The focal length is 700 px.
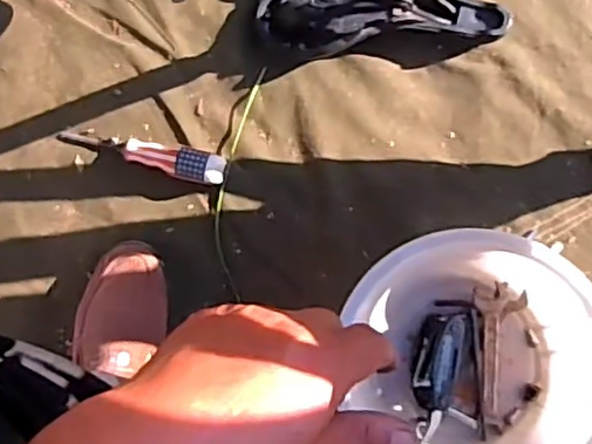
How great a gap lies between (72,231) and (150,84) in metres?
0.18

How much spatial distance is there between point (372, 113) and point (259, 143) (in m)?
0.12

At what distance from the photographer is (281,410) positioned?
29.4 cm

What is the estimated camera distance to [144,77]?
2.460 feet

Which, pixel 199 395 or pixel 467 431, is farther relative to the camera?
pixel 467 431

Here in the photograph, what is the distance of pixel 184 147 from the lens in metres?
0.73

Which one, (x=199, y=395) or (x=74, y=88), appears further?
(x=74, y=88)

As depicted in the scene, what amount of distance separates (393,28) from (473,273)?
0.848ft

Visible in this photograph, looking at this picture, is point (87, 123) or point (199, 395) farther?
point (87, 123)

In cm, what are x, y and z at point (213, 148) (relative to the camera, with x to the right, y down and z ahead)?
(-9.0, -8.0, 74.8)

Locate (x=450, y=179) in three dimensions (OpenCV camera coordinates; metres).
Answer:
(0.154, -0.044, 0.741)

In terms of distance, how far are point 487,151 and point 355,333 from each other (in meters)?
0.45

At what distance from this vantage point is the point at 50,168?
29.37 inches

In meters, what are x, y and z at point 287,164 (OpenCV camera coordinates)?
(-0.011, -0.062, 0.747)

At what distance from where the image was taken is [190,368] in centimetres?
30.4

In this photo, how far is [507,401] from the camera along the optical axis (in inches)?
28.10

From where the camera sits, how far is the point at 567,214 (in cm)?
74.2

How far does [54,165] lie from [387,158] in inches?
14.15

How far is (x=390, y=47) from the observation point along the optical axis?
0.74 m

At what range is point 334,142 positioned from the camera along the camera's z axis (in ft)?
2.44

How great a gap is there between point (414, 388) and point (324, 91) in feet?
1.02
